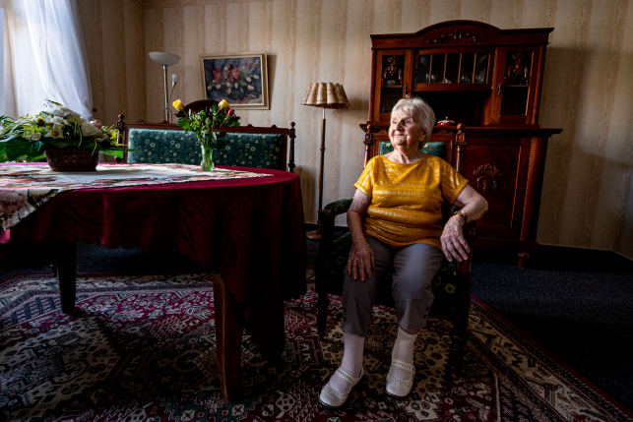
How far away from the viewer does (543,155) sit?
2.86 metres

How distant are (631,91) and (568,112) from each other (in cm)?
53

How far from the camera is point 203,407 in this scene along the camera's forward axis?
1.20m

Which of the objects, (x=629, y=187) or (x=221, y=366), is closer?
(x=221, y=366)

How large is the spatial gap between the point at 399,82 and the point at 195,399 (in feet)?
10.6

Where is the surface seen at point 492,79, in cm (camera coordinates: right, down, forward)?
(162, -121, 324)

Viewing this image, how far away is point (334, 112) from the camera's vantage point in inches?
159

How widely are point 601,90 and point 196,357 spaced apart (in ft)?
13.6

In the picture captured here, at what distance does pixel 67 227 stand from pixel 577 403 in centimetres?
177

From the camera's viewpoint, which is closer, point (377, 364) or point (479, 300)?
point (377, 364)

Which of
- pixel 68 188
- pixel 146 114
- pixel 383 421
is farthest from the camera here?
pixel 146 114

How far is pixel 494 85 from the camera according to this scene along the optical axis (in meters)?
3.22

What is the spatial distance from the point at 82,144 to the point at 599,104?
13.9ft

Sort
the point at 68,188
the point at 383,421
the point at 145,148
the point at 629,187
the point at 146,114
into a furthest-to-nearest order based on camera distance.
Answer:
1. the point at 146,114
2. the point at 629,187
3. the point at 145,148
4. the point at 383,421
5. the point at 68,188

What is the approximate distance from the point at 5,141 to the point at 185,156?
156cm

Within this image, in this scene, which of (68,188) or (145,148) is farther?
(145,148)

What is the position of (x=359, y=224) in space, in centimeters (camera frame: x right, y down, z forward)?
(18, 6, 146)

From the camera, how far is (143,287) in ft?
7.30

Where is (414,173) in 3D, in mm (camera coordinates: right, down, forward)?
(411, -156, 1476)

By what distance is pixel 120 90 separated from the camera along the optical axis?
4.10m

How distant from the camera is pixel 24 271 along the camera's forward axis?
95.8 inches

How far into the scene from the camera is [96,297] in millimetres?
2061

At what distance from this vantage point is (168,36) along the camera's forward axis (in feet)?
14.4
